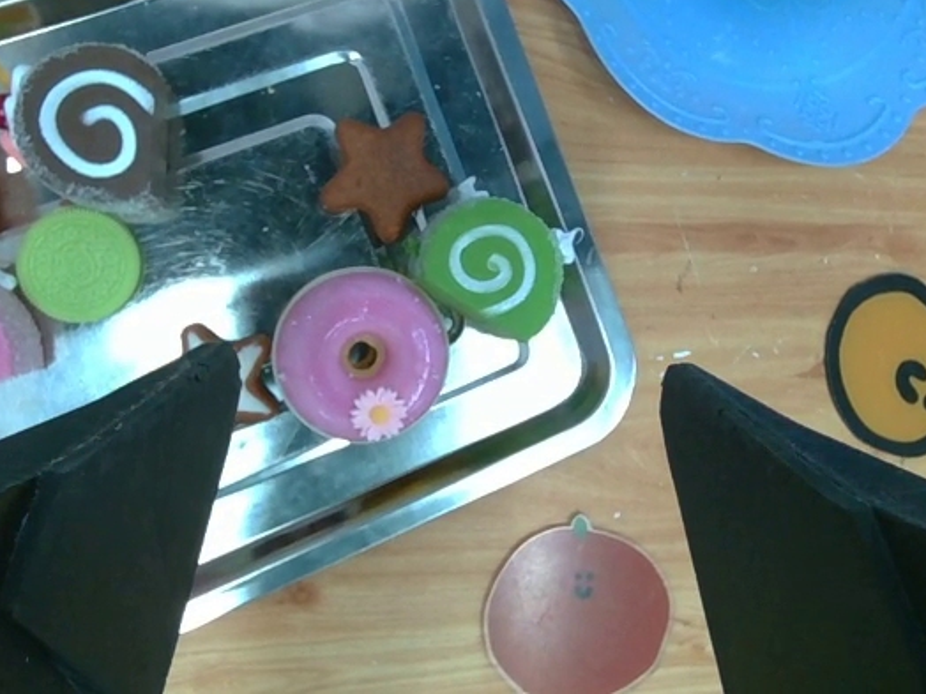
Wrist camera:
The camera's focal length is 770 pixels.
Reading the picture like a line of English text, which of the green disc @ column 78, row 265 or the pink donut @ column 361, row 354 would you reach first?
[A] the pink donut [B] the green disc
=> B
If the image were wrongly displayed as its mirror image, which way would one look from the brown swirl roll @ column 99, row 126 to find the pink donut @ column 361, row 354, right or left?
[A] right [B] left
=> B
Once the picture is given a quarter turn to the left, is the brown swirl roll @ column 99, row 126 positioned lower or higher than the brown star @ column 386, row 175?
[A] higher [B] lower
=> B
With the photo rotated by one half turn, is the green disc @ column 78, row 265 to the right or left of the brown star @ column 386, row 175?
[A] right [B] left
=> A
